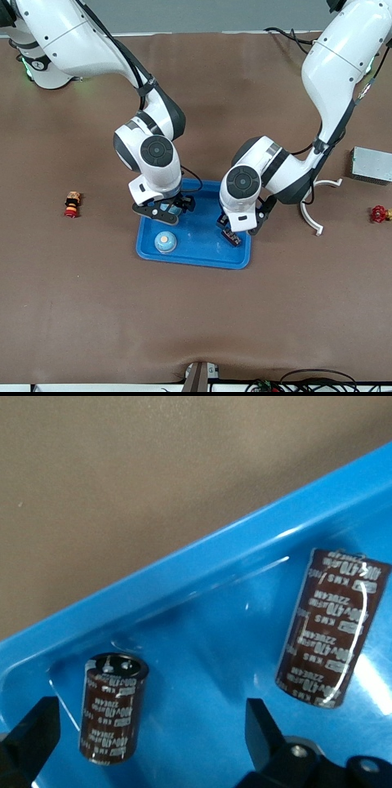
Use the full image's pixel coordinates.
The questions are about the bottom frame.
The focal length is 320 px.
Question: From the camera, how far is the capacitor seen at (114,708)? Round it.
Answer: about 14 cm

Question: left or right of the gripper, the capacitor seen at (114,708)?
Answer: left

